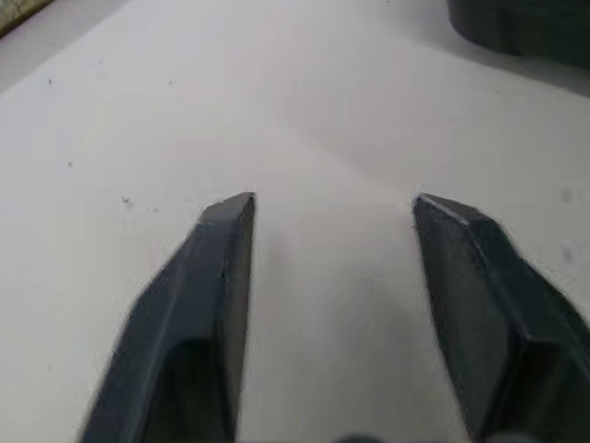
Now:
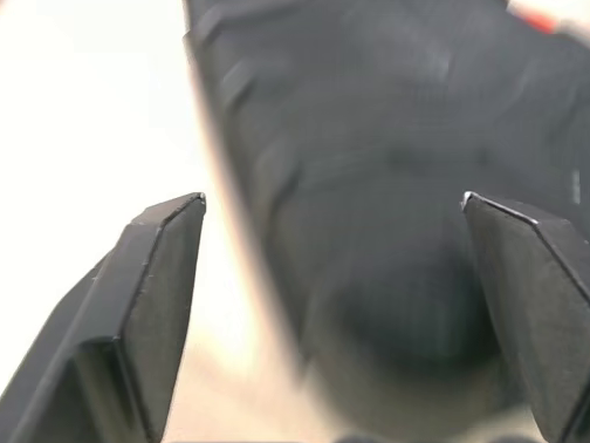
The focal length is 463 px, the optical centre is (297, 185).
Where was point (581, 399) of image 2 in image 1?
on the gripper
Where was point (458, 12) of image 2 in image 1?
out of view
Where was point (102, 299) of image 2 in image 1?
on the gripper
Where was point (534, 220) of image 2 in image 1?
on the gripper
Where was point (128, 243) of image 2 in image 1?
on the gripper
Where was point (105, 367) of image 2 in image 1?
on the gripper
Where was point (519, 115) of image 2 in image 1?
out of view
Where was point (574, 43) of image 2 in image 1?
out of view
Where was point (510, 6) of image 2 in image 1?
out of view
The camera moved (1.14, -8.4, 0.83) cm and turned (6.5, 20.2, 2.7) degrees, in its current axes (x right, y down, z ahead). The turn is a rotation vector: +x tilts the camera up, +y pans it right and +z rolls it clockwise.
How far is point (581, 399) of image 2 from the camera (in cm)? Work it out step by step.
In image 1: it moves with the camera, so can't triangulate
Depth by eye ~ 6.5 cm
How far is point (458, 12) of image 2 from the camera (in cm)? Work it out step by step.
In image 1: out of view, so can't triangulate
Depth by eye ~ 19.9 cm
